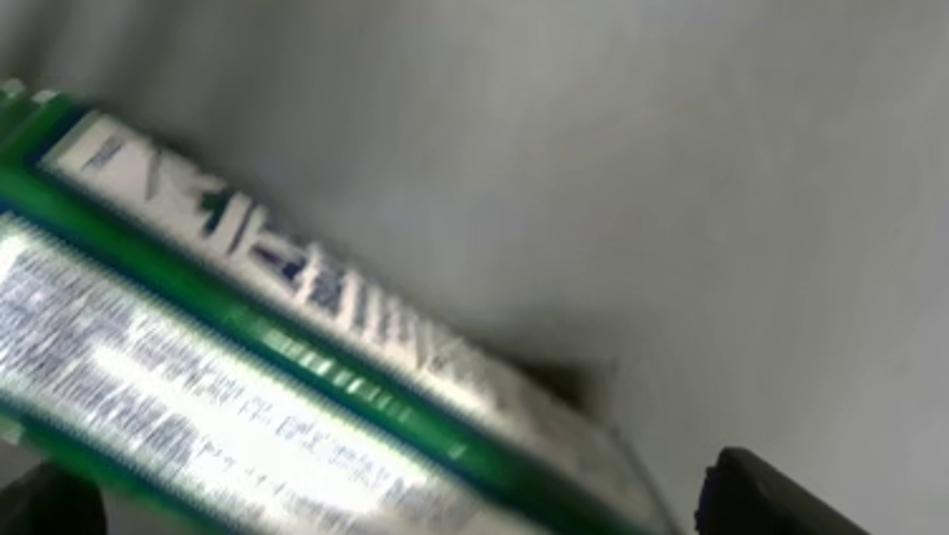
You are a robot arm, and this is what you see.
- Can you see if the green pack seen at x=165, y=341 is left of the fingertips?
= yes
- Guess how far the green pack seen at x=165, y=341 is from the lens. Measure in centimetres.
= 8
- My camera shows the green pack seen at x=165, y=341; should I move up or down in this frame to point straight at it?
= up
